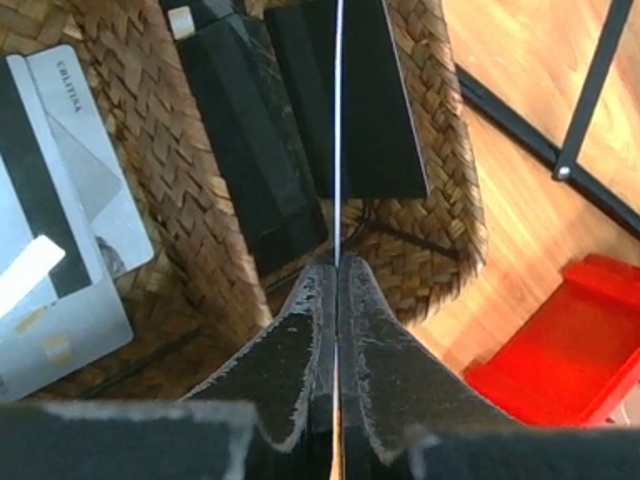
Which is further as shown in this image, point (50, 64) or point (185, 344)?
point (185, 344)

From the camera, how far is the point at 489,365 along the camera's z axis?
405 millimetres

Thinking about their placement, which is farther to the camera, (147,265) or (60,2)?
(147,265)

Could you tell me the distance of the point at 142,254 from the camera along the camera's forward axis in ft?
0.914

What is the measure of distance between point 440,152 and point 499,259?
0.146 metres

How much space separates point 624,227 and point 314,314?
0.357 meters

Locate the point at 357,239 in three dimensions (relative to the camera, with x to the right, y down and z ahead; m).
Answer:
(0.017, -0.001, 0.328)

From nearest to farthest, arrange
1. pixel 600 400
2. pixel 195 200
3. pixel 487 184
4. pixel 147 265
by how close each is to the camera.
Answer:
pixel 195 200, pixel 147 265, pixel 600 400, pixel 487 184

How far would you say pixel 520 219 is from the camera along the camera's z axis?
39.9 centimetres

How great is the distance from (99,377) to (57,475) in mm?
265

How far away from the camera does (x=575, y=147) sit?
362 millimetres

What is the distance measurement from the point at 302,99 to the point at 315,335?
0.202 meters

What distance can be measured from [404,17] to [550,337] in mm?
227

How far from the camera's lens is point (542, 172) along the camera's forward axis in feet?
1.311

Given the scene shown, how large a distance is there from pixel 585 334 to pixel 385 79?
208 mm

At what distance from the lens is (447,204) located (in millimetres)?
279

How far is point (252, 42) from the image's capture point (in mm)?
280

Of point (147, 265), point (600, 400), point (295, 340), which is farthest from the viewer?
point (600, 400)

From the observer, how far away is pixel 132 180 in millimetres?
273

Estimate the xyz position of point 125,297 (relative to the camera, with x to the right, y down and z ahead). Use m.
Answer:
(-0.075, 0.022, 0.283)

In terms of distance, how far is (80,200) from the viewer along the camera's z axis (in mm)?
260

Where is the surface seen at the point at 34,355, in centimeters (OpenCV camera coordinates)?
(-10.2, 4.1, 26.5)

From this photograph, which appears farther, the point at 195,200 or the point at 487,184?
the point at 487,184
